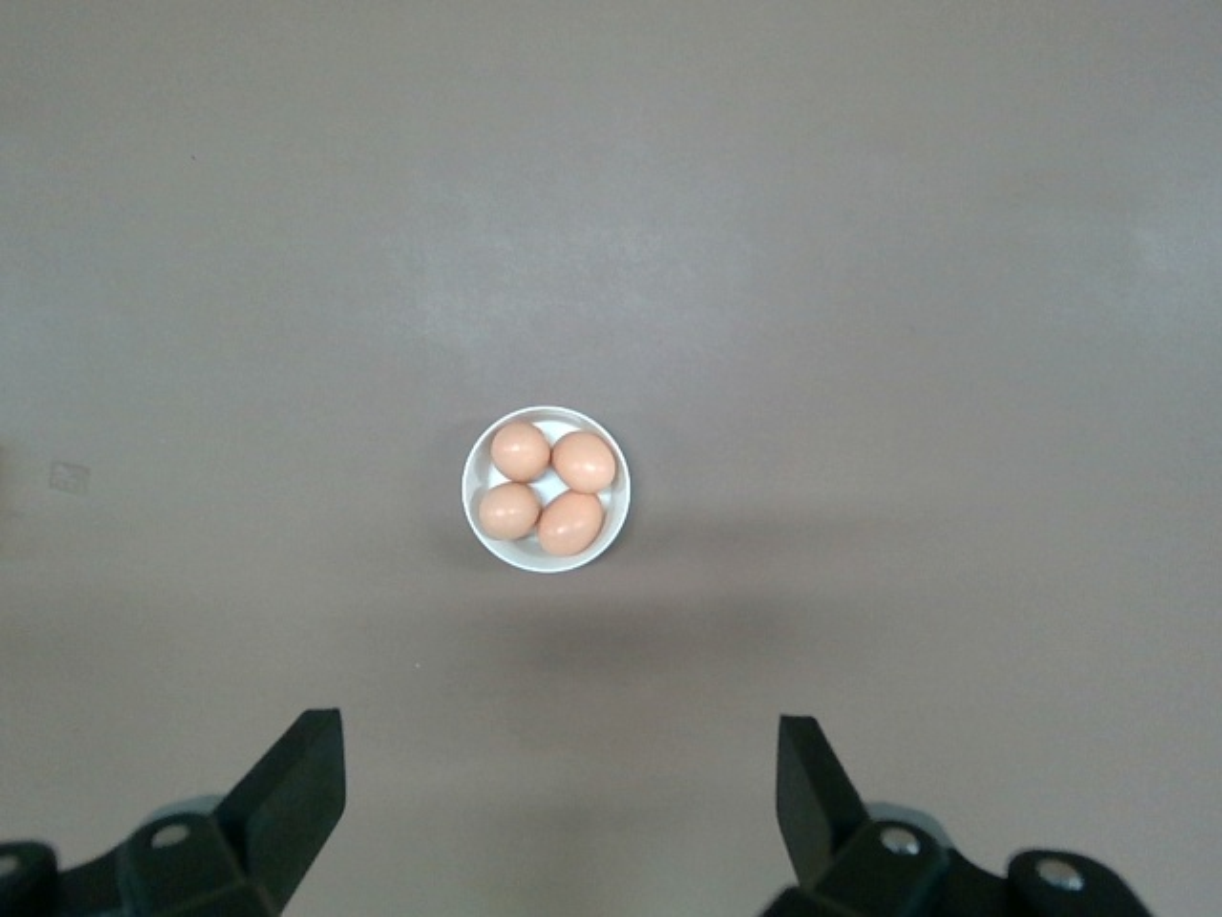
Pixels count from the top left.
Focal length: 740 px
gripper aperture needed for the white bowl at (558,421) in inches?
=> Approximately 4.7 in.
Tell me if the egg at (583,459) is wider than 1.1 in. Yes or no?
=> Yes.
How much distance lies between the white bowl at (558,421) and the egg at (583,459), point to point in inches?
=> Approximately 1.7 in.
what is distance of the egg at (583,459) to the camera
(Unit: inches)
=> Approximately 20.4 in.
Report the depth value at the white bowl at (558,421). (Unit: inches)
=> Approximately 21.5 in.
